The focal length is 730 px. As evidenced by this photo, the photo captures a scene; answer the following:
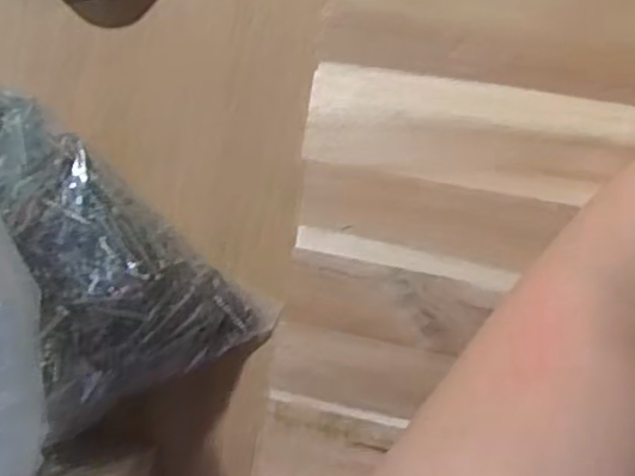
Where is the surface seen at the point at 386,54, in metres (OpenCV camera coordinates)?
(0.036, -0.094, 0.360)

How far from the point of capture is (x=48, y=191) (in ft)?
1.172

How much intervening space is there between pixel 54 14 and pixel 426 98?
0.220 meters

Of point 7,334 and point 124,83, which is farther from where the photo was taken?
point 124,83

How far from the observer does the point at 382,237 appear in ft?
1.238

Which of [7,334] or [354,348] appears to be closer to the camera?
[7,334]

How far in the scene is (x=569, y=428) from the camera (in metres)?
0.223

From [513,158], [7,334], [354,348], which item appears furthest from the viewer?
[354,348]

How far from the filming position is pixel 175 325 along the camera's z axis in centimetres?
38.7

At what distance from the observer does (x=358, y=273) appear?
0.384 metres

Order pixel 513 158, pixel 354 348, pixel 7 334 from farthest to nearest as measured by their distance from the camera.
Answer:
pixel 354 348 > pixel 513 158 > pixel 7 334

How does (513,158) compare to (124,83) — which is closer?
(513,158)

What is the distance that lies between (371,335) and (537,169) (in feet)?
0.397

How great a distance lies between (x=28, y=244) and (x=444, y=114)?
0.205m

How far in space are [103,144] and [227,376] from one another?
0.489 ft

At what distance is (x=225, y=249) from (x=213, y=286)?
1.12 inches

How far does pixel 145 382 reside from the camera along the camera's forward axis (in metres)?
0.389

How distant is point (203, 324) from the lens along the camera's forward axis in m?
0.399

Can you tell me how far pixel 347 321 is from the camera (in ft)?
1.276

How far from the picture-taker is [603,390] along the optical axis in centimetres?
23.3

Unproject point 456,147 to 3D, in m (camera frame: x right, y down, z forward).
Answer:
(0.070, -0.046, 0.360)

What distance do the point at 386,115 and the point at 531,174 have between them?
3.06 inches

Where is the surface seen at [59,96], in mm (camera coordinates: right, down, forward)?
(-146, -83, 425)
